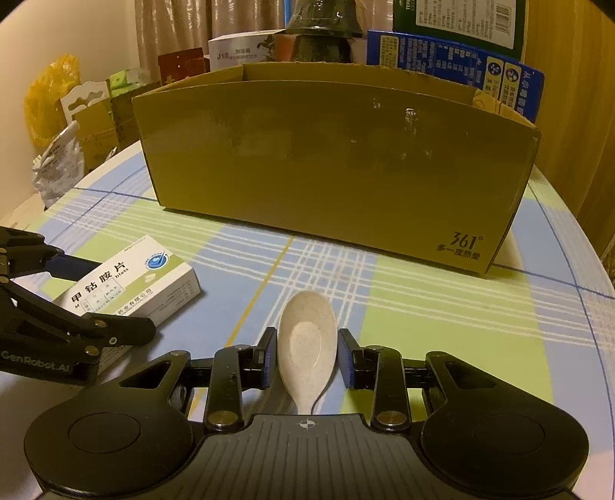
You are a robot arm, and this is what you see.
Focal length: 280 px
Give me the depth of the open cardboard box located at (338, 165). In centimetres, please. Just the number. 19.2
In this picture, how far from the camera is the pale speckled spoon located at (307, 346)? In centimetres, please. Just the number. 12.5
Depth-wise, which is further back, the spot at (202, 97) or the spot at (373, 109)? spot at (202, 97)
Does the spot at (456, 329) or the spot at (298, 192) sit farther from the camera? spot at (298, 192)
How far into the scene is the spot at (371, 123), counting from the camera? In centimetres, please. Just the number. 16.5
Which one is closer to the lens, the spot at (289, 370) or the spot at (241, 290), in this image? spot at (289, 370)
